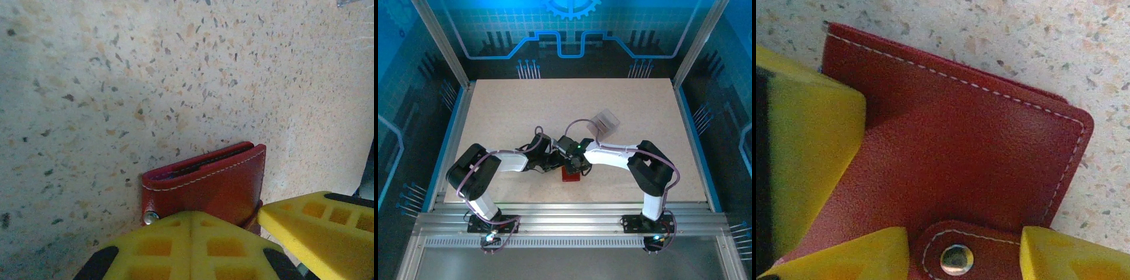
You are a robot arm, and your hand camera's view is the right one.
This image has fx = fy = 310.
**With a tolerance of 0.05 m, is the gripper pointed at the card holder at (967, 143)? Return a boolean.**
true

